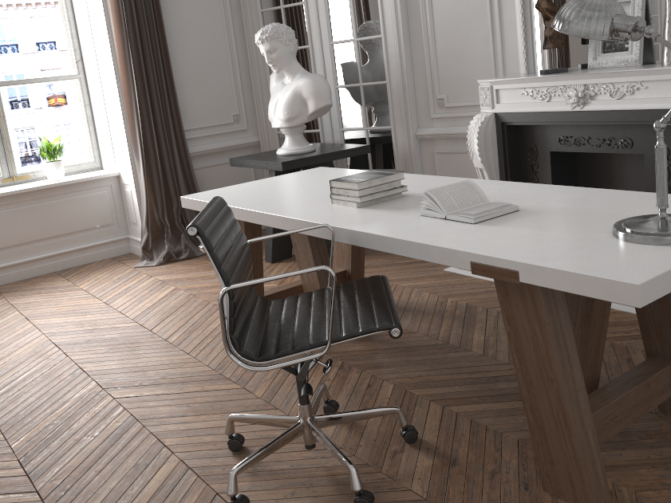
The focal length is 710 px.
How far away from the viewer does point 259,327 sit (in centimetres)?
232

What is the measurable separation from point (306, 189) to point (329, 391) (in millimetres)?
1007

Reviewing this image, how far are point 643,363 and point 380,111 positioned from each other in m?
3.24

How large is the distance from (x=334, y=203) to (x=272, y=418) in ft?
3.11

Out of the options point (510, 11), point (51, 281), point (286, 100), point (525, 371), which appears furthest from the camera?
point (51, 281)

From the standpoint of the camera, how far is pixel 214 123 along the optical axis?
587 cm

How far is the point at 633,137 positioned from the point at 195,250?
132 inches

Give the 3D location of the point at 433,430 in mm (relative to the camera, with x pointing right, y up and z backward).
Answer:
(354, -644, -2573)

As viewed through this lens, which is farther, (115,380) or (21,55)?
(21,55)

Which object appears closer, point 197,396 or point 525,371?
point 525,371

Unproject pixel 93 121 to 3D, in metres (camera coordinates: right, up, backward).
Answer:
(-2.04, 1.10, -5.97)

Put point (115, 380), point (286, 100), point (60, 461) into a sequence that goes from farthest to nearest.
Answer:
1. point (286, 100)
2. point (115, 380)
3. point (60, 461)

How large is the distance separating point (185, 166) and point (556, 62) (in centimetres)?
297

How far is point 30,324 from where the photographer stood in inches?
174

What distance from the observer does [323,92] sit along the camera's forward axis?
476 cm

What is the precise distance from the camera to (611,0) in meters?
1.94

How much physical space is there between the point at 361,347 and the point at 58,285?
9.19 ft

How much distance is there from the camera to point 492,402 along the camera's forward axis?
107 inches

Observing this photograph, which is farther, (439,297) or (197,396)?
(439,297)

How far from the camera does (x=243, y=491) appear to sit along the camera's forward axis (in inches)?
93.2

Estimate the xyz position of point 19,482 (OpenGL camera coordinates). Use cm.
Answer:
(-112, -82, -261)

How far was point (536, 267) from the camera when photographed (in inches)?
72.6

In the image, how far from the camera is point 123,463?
8.67ft
